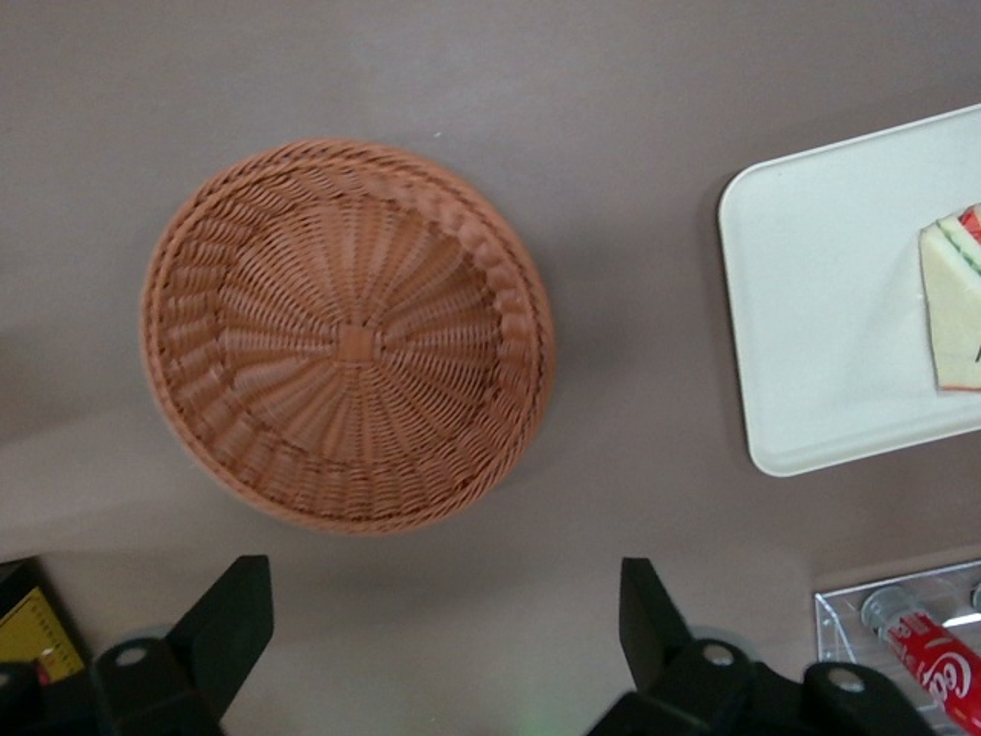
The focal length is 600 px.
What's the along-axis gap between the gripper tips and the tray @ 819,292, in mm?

The tray @ 819,292 is 323 millimetres ahead.

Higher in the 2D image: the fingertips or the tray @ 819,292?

In the 2D image, the tray @ 819,292 appears higher than the fingertips.

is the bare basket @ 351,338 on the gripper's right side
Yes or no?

no

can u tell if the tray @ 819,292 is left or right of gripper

Hmm, right.

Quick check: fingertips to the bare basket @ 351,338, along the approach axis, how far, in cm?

About 31.0 centimetres.

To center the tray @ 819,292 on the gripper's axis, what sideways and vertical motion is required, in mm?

Go 274 millimetres to the right and 67 millimetres up.

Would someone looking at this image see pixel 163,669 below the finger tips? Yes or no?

Yes.

